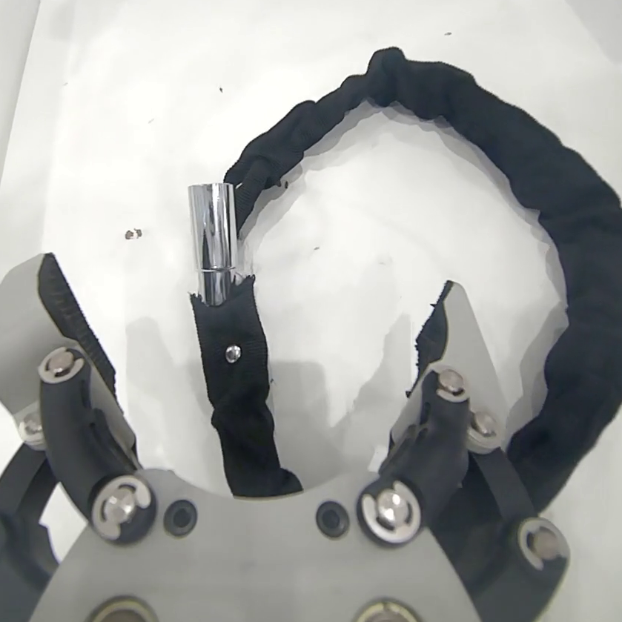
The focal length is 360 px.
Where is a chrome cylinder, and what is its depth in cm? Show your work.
Pixel: (211, 237)
Edges: (210, 183), (220, 304)
Size in the image = √((220 − 210)² + (304 − 183)²) = 121 px
Actual size ≈ 4.9 cm
Depth = focal length × actual size ÷ size in the image = 360 × 4.9 ÷ 121 = 14.6 cm
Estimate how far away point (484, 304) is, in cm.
15.3
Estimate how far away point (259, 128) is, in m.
0.20
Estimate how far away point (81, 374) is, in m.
0.08
